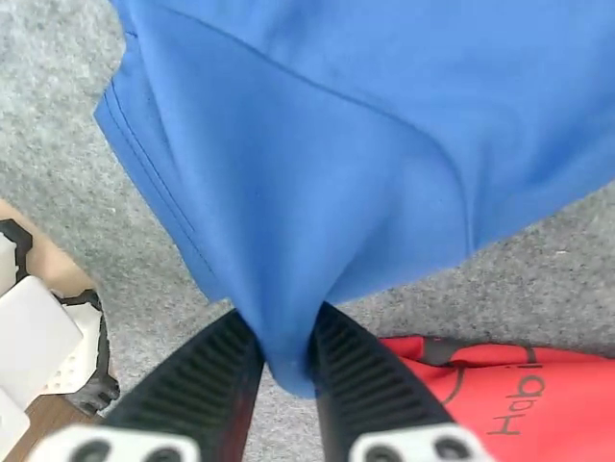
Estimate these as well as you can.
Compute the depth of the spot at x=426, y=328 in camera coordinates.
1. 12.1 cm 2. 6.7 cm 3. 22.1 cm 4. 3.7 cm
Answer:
3
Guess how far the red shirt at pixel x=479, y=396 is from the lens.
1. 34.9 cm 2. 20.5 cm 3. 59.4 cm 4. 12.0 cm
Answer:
2
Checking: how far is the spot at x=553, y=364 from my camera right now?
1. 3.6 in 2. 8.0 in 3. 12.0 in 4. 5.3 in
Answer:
2
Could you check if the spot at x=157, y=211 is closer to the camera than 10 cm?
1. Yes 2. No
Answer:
2
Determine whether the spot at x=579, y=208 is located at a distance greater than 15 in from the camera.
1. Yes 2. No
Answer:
2
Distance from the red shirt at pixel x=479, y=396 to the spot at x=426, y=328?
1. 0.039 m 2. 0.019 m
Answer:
1
